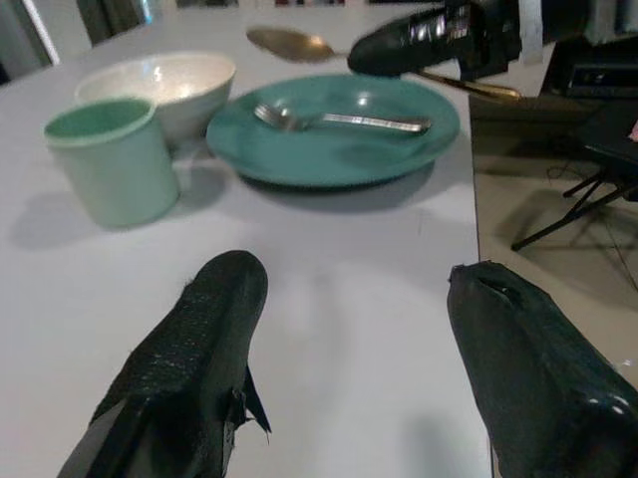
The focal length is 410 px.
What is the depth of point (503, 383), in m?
0.075
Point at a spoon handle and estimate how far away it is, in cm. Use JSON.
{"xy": [469, 87], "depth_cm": 27.0}
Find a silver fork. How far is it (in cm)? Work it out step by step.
Position in the image: (280, 119)
Edges: (257, 116), (427, 129)
Size in pixels = √((427 − 257)² + (129 − 116)²) = 170 px
Physical size ≈ 17.0 cm
Depth = focal length × physical size ÷ size in pixels = 410 × 17.0 ÷ 170 = 41.0 cm
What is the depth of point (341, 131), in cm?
40.4
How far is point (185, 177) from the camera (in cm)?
37.1
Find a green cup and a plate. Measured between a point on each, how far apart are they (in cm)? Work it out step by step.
Green cup: pixel (107, 144), depth ≈ 27.3 cm
Plate: pixel (326, 154), depth ≈ 37.4 cm
Offset in the image plane ≈ 15.1 cm
Depth offset = 37.4 − 27.3 = 10.1 cm
Distance = √(offset in the image plane² + depth offset²) = √(15.1² + 10.1²) = 18.2 cm
